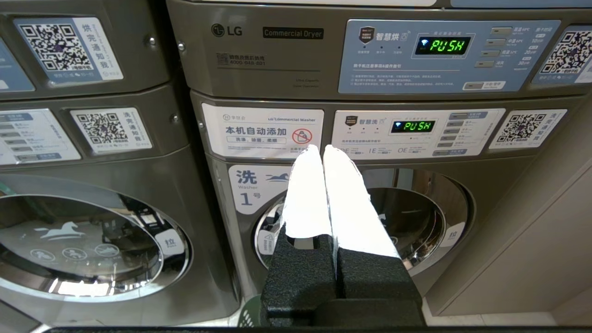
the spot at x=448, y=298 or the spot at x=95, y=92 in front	the spot at x=95, y=92
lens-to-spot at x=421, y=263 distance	87cm
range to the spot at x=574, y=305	112cm
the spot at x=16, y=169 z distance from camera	53cm
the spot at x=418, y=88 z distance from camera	44cm
